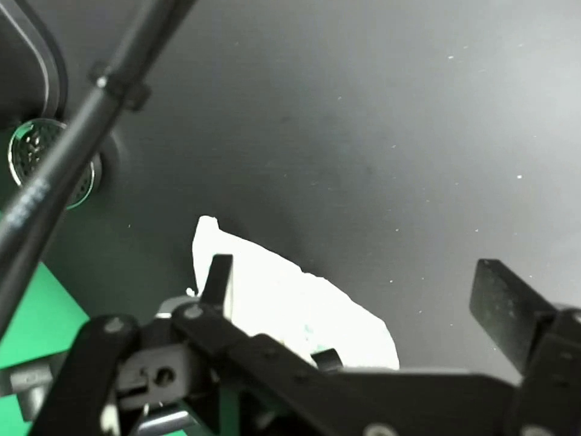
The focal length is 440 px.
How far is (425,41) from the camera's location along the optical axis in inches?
14.70

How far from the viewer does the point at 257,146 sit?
42.5 cm

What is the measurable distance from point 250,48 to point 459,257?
0.908 feet

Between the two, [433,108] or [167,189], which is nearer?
[433,108]

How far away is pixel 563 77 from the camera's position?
369 millimetres

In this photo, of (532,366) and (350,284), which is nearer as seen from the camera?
(532,366)

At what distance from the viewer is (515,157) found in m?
0.395

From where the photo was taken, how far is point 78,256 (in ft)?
1.637

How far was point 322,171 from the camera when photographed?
42.4 centimetres

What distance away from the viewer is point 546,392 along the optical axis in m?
0.082

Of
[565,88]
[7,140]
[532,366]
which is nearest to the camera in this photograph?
[532,366]

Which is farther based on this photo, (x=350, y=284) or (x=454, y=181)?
(x=350, y=284)

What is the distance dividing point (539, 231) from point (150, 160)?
0.377 m

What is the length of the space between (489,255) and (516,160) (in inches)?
3.66

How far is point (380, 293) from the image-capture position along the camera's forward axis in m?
0.461

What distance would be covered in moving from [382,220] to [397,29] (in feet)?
0.556

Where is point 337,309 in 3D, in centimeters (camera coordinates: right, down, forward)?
(4.2, 8.3, 40.2)

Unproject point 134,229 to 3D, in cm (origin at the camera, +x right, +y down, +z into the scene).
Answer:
(-17.0, 1.2, 47.5)

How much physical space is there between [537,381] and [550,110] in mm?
359

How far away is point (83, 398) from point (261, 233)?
37.4 cm

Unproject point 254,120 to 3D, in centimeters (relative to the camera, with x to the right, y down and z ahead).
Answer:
(-3.4, -9.2, 41.6)

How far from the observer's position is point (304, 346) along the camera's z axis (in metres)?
0.354

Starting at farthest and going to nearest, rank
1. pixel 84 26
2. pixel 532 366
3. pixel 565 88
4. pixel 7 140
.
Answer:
pixel 7 140
pixel 84 26
pixel 565 88
pixel 532 366
